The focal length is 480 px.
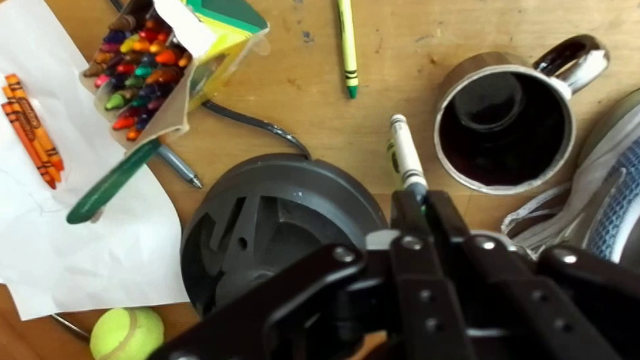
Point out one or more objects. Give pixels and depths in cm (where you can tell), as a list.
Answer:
- crayon box [227,12]: 31.0 cm
- lamp [289,209]
- pale crayon [406,154]

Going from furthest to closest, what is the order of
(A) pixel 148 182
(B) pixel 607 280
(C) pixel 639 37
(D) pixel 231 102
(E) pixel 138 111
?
(A) pixel 148 182
(D) pixel 231 102
(C) pixel 639 37
(E) pixel 138 111
(B) pixel 607 280

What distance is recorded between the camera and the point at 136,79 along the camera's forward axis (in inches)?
10.79

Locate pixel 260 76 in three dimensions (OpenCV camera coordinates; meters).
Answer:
(-0.045, -0.079, 0.369)

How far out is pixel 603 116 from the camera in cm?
32.9

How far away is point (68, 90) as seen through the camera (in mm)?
390

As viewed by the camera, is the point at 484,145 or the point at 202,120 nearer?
the point at 484,145

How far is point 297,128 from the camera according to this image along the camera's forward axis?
38.0cm

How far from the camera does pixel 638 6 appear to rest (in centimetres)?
29.9

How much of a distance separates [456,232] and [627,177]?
19.7 cm

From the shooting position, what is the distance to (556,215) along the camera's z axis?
0.362 meters

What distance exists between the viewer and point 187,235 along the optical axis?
37.2 centimetres

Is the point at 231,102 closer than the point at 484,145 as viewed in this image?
No

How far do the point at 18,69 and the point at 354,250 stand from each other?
39.5cm

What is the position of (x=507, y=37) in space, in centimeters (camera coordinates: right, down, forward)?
(12.6, -9.6, 32.2)

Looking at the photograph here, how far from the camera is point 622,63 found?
0.314 metres

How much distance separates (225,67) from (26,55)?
180mm

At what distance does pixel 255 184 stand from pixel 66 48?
17.4 centimetres
